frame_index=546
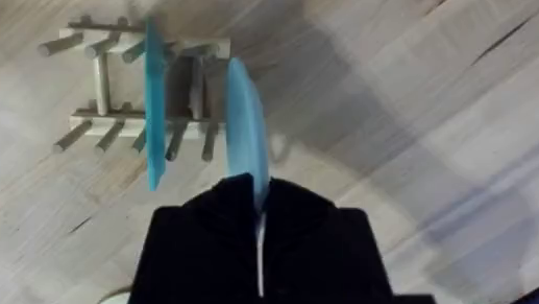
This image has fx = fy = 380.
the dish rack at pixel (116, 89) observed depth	31 cm
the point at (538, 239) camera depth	41 cm
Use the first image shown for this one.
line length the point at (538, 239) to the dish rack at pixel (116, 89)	44 cm
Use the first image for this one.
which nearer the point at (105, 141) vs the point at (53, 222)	the point at (105, 141)
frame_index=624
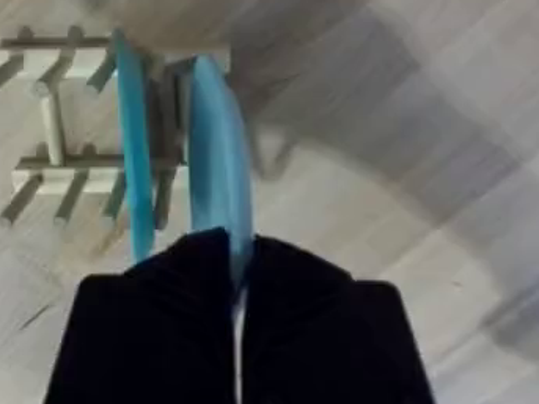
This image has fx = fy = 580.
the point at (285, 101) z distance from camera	33 cm
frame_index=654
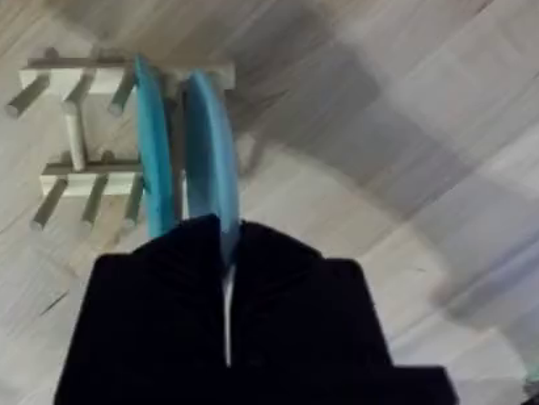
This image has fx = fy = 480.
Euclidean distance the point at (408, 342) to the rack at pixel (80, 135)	31 cm
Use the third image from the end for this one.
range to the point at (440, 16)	31 cm
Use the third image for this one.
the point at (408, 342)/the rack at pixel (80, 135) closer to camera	the rack at pixel (80, 135)
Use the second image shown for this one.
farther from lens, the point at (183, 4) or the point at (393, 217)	the point at (393, 217)
